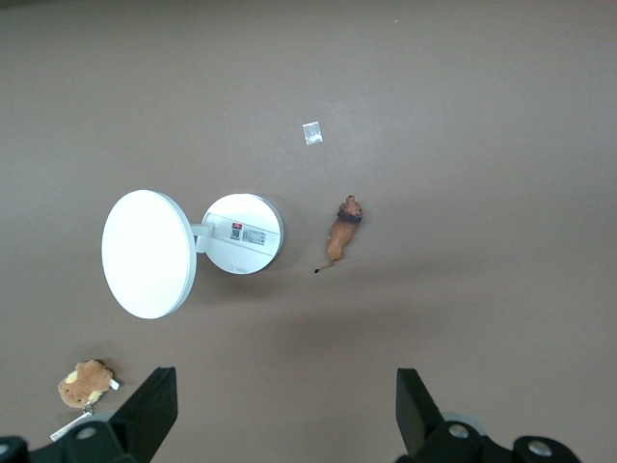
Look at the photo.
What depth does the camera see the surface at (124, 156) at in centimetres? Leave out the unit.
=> 57.6
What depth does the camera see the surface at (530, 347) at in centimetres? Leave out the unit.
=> 56.0
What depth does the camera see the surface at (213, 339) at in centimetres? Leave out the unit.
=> 59.9
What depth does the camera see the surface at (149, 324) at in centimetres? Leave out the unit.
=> 60.5
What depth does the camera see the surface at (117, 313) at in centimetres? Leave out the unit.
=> 60.7
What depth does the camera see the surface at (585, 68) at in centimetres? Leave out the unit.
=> 51.0
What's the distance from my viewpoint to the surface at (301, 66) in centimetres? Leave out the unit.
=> 54.0
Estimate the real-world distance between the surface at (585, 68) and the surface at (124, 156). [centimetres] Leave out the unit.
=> 67.9
